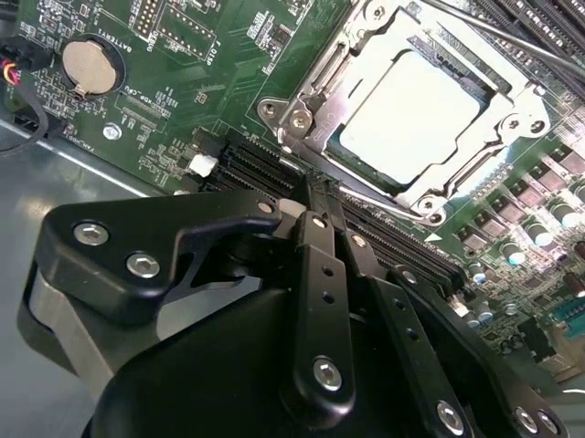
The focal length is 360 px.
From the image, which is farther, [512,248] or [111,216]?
[512,248]

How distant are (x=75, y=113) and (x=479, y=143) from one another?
0.553 feet

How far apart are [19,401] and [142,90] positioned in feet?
0.82

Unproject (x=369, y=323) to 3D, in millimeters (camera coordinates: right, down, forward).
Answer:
(20, 27, 91)

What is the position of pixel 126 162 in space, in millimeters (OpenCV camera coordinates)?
(-75, -25, 165)

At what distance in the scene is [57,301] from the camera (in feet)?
0.23

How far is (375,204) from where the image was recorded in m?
0.17

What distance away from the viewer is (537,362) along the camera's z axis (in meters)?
0.20

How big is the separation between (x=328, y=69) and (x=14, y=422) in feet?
1.03

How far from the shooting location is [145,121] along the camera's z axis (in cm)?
15.4

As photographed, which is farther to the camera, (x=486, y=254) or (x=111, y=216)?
(x=486, y=254)

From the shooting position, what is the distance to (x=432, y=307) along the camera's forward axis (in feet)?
0.35

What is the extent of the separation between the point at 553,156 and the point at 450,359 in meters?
0.11

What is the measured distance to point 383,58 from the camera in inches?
5.02

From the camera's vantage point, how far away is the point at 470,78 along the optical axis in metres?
0.13

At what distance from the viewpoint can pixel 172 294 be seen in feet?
0.29

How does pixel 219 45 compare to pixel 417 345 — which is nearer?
pixel 417 345

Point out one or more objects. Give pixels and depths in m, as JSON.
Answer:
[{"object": "silvery cpu cover", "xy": [502, 118], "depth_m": 0.139}, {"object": "coin battery", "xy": [90, 67], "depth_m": 0.136}, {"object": "pale cpu", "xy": [411, 104], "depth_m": 0.135}, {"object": "green motherboard", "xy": [184, 55], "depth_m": 0.137}, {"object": "thin metal lever rod", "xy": [494, 31], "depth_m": 0.125}]
